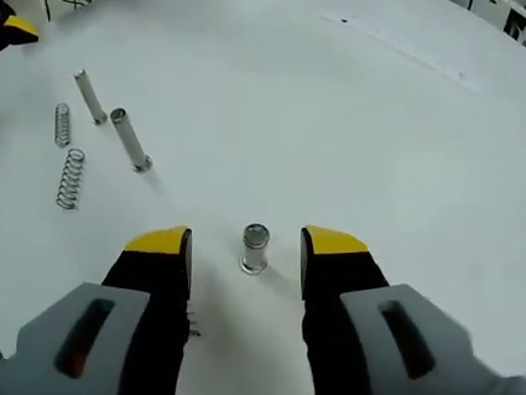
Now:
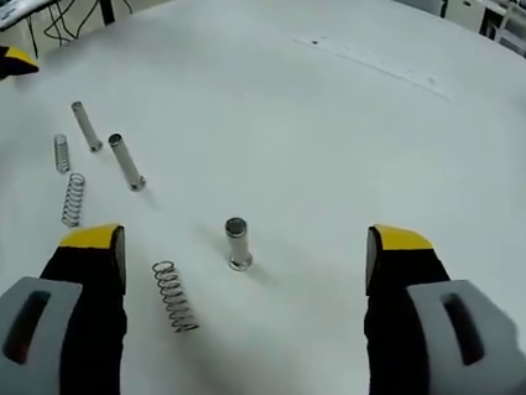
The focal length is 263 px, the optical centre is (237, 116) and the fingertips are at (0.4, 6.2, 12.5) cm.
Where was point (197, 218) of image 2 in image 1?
[207, 209]
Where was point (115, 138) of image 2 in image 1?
[119, 113]
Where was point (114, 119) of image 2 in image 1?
[121, 89]
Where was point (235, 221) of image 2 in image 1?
[256, 228]
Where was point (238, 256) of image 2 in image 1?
[252, 260]
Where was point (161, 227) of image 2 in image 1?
[166, 214]
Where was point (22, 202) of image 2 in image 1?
[18, 177]
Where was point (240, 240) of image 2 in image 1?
[260, 250]
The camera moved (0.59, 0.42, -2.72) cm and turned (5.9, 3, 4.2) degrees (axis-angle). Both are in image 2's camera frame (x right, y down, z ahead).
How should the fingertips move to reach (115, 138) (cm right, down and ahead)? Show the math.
Match in image 1: (119, 113)
Lens distortion: too large to triangulate
Depth by eye ≈ 19.0 cm
Right of the camera ≈ -9.5 cm
Down from the camera ≈ 1.7 cm
From the fingertips = (right, down, depth) - fingertips = (-9.5, 1.7, 19.0) - (0.4, 6.2, 12.5) = (-9.9, -4.5, 6.5) cm
Between the fingers? no
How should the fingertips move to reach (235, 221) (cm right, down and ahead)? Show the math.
Match in image 1: (256, 228)
Lens distortion: small
Corrected for the turn = (256, 228) rotated by (-5.9, -3, -4.2) degrees = (252, 260)
Shift in y = 260 - 221 = 39 px
Pixels from centre = 260 - 116 = 144 px
Depth = (focal length * move down - pixels from centre * move ahead) / shift = (263 * 0.42 - 144 * (-2.72)) / 39 = (110.46 - (-391.68)) / 39 = 502.14 / 39 = 12.9 cm
Right of the camera ≈ -0.1 cm
Down from the camera ≈ 5.4 cm
From the fingertips = (right, down, depth) - fingertips = (-0.1, 5.4, 12.9) - (0.4, 6.2, 12.5) = (-0.5, -0.8, 0.4) cm
Between the fingers? yes
